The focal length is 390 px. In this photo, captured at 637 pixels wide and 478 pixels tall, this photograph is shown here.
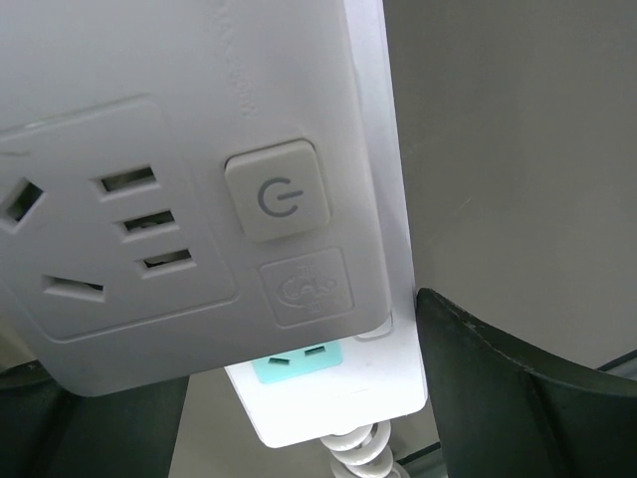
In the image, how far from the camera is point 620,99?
0.481 feet

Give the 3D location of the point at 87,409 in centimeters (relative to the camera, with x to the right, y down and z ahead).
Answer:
(-4.4, 3.2, 7.3)

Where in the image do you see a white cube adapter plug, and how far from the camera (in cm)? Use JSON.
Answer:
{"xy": [179, 199], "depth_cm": 6.7}

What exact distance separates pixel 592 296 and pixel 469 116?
125 millimetres

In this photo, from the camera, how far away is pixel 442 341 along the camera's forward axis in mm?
117

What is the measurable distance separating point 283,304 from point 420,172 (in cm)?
9.3

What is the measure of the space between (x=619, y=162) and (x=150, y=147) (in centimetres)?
18.2

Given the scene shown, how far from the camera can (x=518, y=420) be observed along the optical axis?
74 millimetres

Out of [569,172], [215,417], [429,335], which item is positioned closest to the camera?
[429,335]

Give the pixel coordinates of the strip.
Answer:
(338, 398)

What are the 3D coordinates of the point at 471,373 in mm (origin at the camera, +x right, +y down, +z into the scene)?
(38, 33, 96)

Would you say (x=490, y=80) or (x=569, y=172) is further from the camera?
(x=569, y=172)

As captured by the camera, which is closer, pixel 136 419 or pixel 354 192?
pixel 354 192

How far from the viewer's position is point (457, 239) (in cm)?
16.8

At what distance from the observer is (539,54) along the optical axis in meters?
0.13

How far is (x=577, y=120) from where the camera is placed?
148 mm

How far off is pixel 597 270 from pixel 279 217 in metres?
0.19

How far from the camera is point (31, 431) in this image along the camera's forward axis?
6.0 cm

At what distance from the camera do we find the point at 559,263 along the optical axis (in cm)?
18.2

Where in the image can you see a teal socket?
(299, 360)
